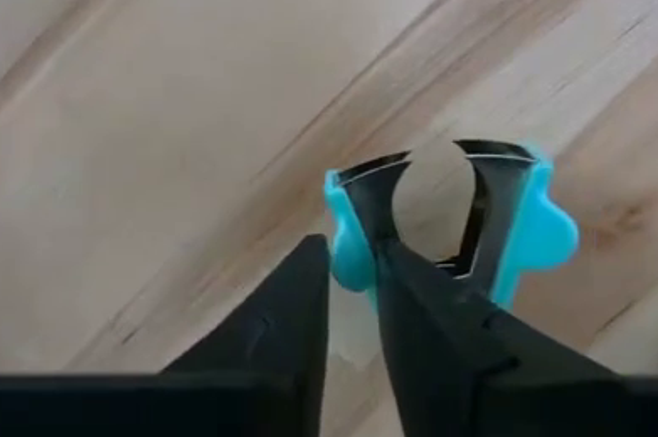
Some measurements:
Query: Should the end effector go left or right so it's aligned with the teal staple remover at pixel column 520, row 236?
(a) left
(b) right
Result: b
